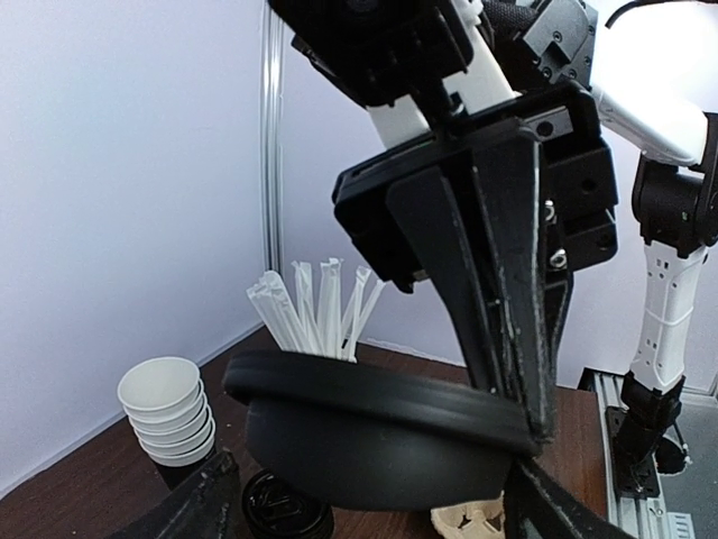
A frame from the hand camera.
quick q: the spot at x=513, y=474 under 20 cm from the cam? Yes
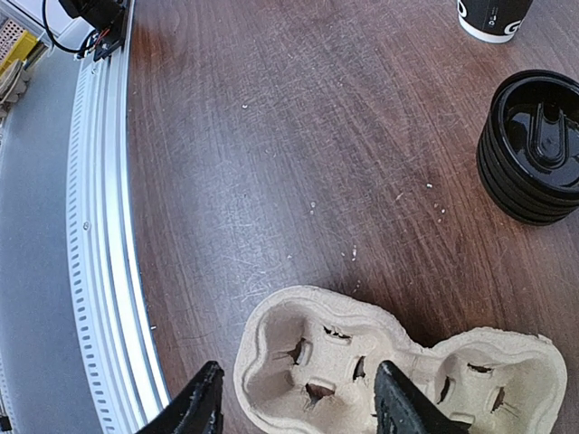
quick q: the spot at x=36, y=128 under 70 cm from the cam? Yes
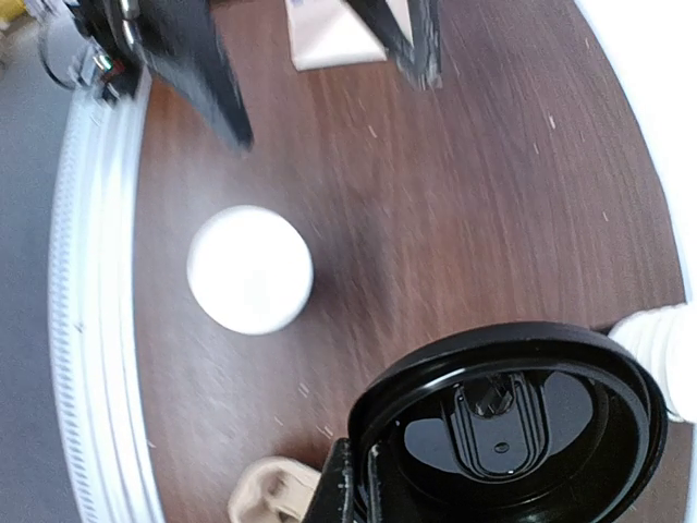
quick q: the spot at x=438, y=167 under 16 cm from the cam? No
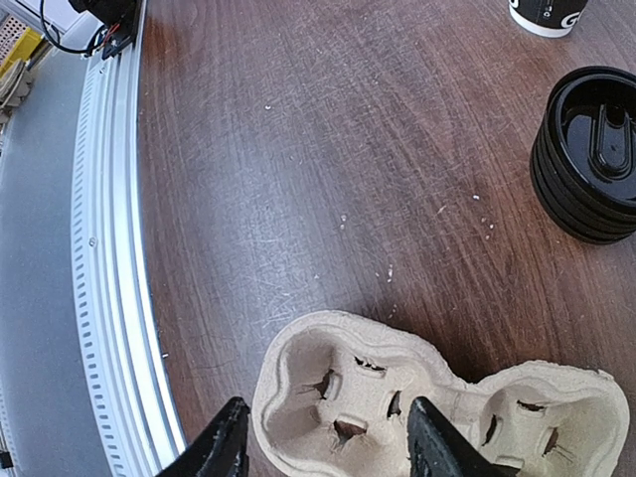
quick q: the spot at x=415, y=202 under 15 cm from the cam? No
